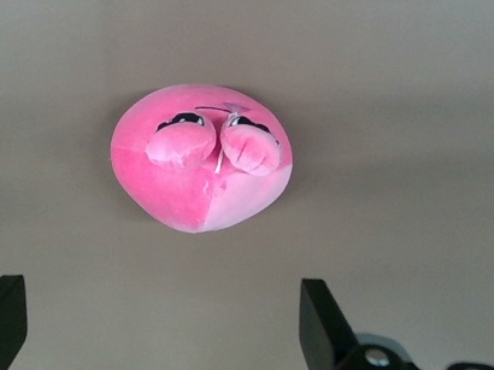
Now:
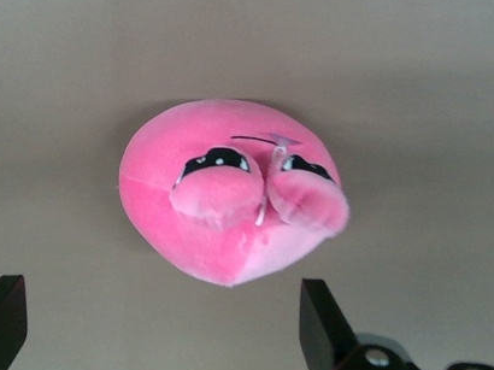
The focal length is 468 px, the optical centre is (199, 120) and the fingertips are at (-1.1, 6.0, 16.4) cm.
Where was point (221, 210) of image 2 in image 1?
[182, 152]
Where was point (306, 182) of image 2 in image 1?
[247, 132]
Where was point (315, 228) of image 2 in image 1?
[256, 168]
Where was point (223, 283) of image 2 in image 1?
[196, 230]
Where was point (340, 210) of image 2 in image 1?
[273, 151]
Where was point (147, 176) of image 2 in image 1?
[131, 143]
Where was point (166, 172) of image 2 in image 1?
[145, 137]
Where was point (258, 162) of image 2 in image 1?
[214, 122]
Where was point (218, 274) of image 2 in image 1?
[190, 219]
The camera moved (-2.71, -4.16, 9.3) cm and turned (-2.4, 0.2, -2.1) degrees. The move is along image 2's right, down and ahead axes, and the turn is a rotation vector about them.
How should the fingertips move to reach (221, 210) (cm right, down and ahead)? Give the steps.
Same point in image 1: (182, 152)
Lens distortion: small
Without the rotation = (182, 152) rotated by (2.4, -0.2, 2.1) degrees = (180, 132)
Shift in y = 132 - 210 = -78 px
Pixels from centre = 132 - 120 = 12 px
Depth = (focal length * move down - pixels from centre * move ahead) / shift = (468 * (-4.16) - 12 * 9.3) / (-78) = (-1946.88 - 111.6) / (-78) = -2058.48 / (-78) = 26.4 cm
Right of the camera = (x - centre x) * depth / focal length = (221 - 199) * 26.4 / 468 = 1.2 cm
Down from the camera = (y - centre y) * depth / focal length = (210 - 120) * 26.4 / 468 = 5.1 cm
From the fingertips = (right, down, depth) - fingertips = (1.2, 5.1, 26.4) - (-1.1, 6.0, 16.4) = (2.3, -0.9, 10.0) cm
Between the fingers? no
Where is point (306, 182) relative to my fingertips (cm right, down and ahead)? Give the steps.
Same point in image 1: (247, 132)
Lens distortion: small
Without the rotation = (247, 132) rotated by (2.4, -0.2, 2.1) degrees = (245, 114)
Shift in y = 114 - 182 = -68 px
Pixels from centre = 114 - 120 = -6 px
Depth = (focal length * move down - pixels from centre * move ahead) / shift = (468 * (-4.16) - (-6) * 9.3) / (-68) = (-1946.88 - (-55.8)) / (-68) = -1891.08 / (-68) = 27.8 cm
Right of the camera = (x - centre x) * depth / focal length = (306 - 199) * 27.8 / 468 = 6.4 cm
Down from the camera = (y - centre y) * depth / focal length = (182 - 120) * 27.8 / 468 = 3.7 cm
From the fingertips = (right, down, depth) - fingertips = (6.4, 3.7, 27.8) - (-1.1, 6.0, 16.4) = (7.5, -2.3, 11.4) cm
Between the fingers? no
